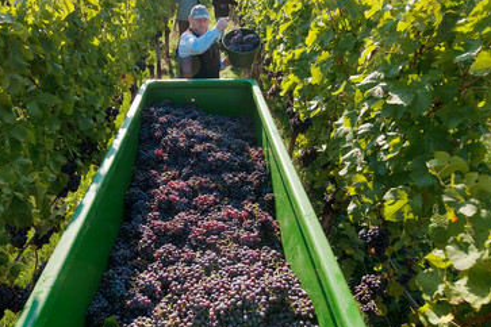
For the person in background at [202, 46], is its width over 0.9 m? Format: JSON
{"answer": false}

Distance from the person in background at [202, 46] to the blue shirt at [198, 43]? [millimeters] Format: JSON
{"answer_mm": 53}

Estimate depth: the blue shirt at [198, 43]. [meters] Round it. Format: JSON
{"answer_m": 4.77}

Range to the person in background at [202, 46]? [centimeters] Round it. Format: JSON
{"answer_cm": 478}

